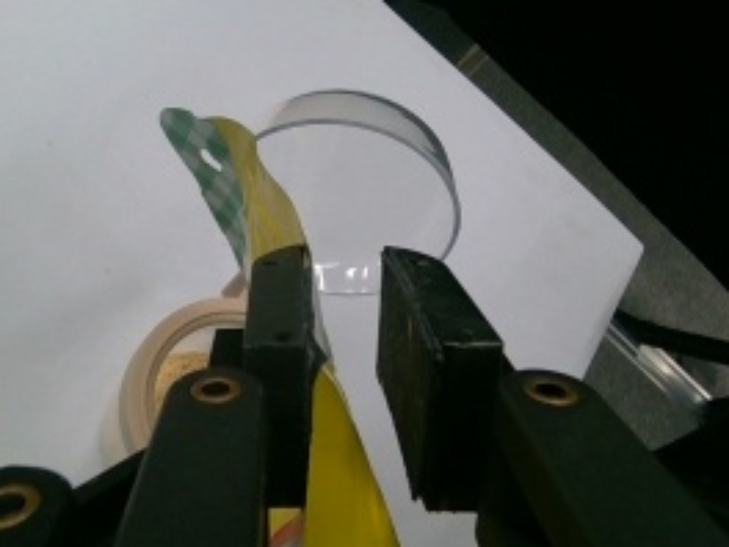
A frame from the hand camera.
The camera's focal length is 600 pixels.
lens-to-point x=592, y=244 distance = 47.7 centimeters
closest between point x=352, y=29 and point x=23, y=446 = point x=23, y=446
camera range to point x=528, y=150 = 48.3 centimeters
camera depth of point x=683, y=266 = 157.4 centimeters
